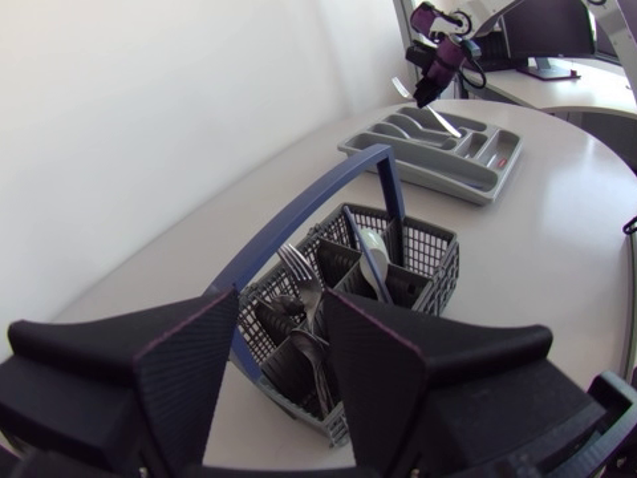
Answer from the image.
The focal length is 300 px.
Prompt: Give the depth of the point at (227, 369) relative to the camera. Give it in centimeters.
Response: About 35.3cm

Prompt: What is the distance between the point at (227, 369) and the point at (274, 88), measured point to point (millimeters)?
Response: About 730mm

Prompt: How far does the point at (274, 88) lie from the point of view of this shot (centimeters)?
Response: About 77.1cm

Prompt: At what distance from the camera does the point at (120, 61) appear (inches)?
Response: About 18.0in

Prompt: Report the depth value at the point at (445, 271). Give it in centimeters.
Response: About 26.8cm

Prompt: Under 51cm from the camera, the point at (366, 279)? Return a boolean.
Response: True

